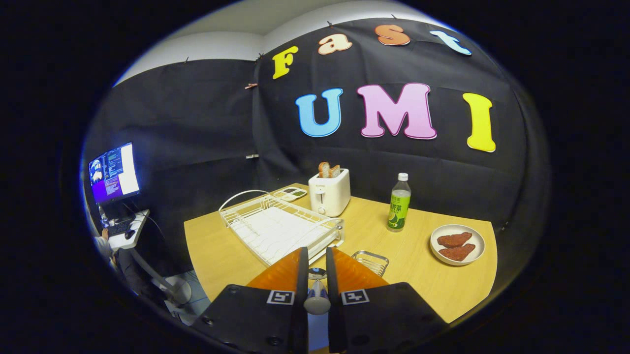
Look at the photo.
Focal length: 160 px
> How far does the wooden table at <423, 285> lie from the point of view of this shot, in centimeters? Reply in plain English.
The wooden table at <423, 285> has a depth from the camera of 23.1 centimetres.
> What's the camera depth reading for the white dish rack at <275, 226>, in centimeters? Reply in plain English.
The white dish rack at <275, 226> is at a depth of 54.2 centimetres.
> Give me the depth of the spot at pixel <371, 125>. Measure in centimeters. Reply in plain English.
The spot at pixel <371, 125> is at a depth of 66.0 centimetres.
> If you stretched a string from the wooden table at <423, 285> straight to the white dish rack at <275, 226>, how long would it be, in centimeters? Reply in plain English.
The actual distance between the wooden table at <423, 285> and the white dish rack at <275, 226> is close to 50.6 centimetres.
> I want to know how far the green bottle at <398, 209> is from the camera. Measure in centimeters. Reply in plain English.
The green bottle at <398, 209> sits 42.9 centimetres from the camera.
> Which is closer to where the photo was taken from, the spot at pixel <393, 265> or the spot at pixel <279, 99>? Reply in plain English.
Of the spot at pixel <393, 265> and the spot at pixel <279, 99>, the one in front from the camera's view is the spot at pixel <393, 265>.
> how about the spot at pixel <249, 265>, is it farther than 10 centimetres from the camera
Write 1 for yes and 0 for no.
1
